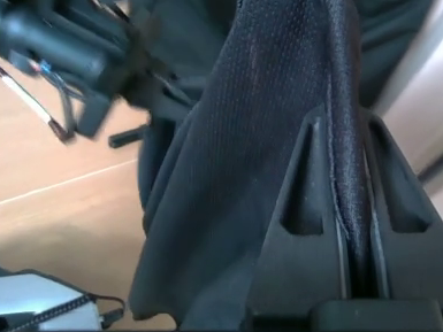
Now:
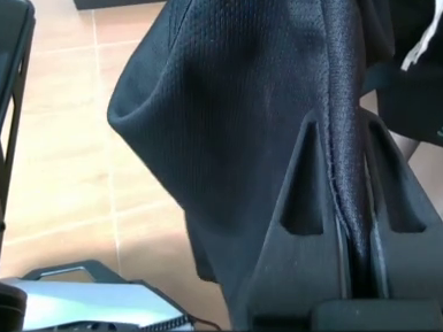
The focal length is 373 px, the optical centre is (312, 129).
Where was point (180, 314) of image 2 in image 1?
[79, 294]
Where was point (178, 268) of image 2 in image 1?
[70, 254]
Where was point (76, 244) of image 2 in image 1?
out of view
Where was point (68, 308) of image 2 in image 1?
out of view
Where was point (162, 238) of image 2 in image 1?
[47, 226]
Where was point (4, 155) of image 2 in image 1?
out of view
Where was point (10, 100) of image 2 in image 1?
out of view
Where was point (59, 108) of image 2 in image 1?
out of view
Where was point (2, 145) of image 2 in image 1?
out of view
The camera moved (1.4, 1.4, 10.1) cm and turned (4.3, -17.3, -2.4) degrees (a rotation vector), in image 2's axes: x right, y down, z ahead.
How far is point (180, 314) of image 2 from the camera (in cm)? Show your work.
Same point in image 1: (79, 294)
Lens distortion: too large to triangulate
Depth by eye ≈ 75.7 cm
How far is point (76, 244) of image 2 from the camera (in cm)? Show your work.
Same point in image 1: out of view, so can't triangulate
Depth by eye ≈ 98.6 cm
